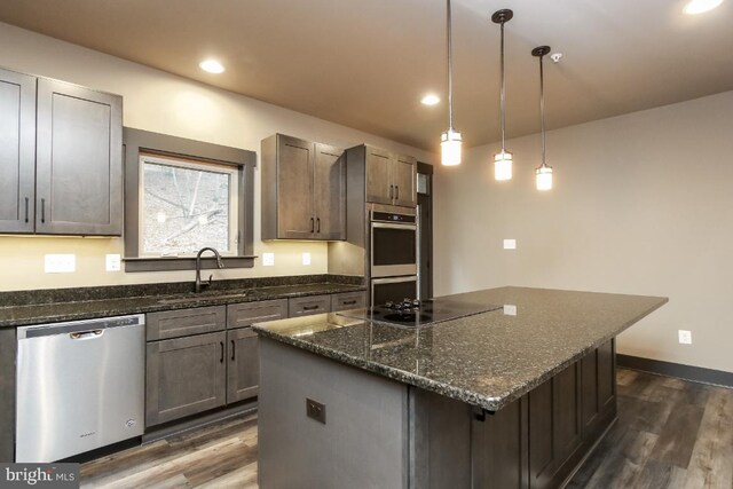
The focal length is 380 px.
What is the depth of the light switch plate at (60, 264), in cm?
241.6
